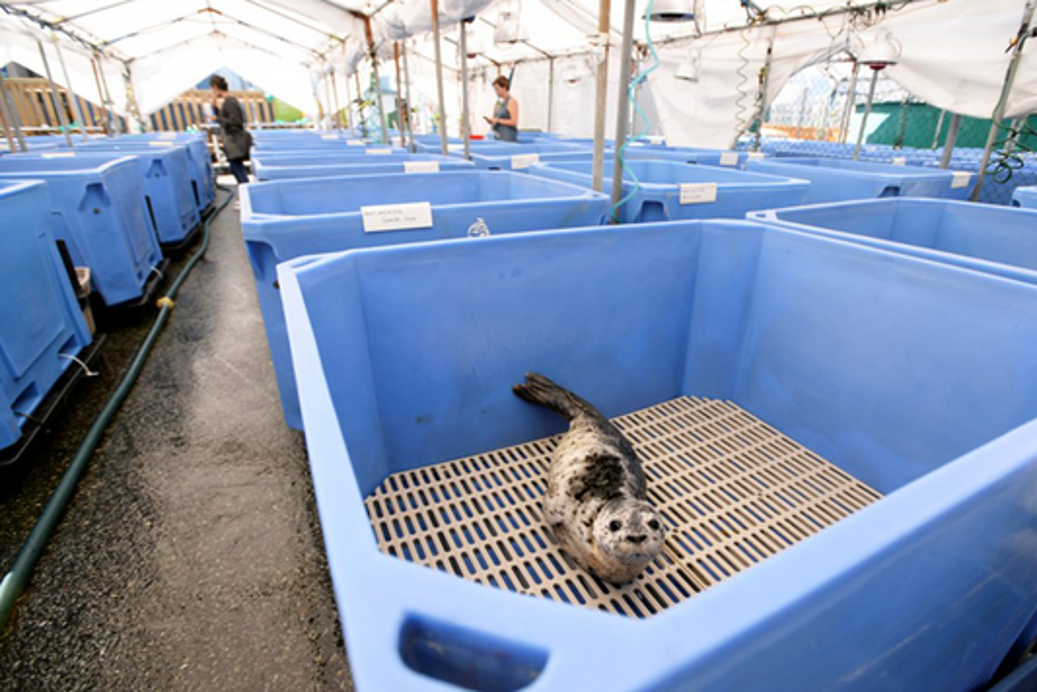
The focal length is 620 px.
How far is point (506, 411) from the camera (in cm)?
184.9
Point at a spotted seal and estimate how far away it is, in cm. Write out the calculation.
Location: (596, 488)
Edges: (541, 376), (633, 578)
Apparent span = √((633 − 541)² + (578 − 376)²) = 222 px
Actual span ≈ 51.9 cm
Depth = focal length × actual span ÷ apparent span = 620 × 51.9 ÷ 222 = 144.9 cm
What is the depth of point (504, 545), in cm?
149.6
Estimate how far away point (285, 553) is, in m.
1.863
